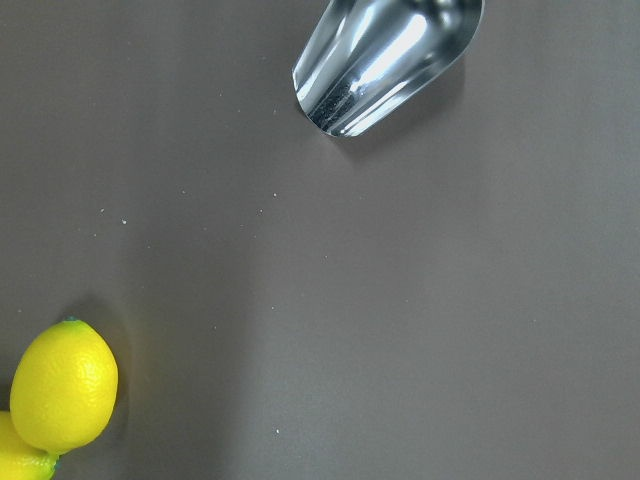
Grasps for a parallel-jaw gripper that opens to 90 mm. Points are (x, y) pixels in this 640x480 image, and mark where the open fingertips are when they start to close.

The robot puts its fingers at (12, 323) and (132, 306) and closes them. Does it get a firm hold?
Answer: No

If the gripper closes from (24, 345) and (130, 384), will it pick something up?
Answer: Yes

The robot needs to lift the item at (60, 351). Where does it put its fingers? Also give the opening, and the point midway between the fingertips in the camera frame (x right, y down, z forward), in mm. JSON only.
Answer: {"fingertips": [[22, 346], [109, 435]], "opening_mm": 89, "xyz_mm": [-181, 108, 328]}

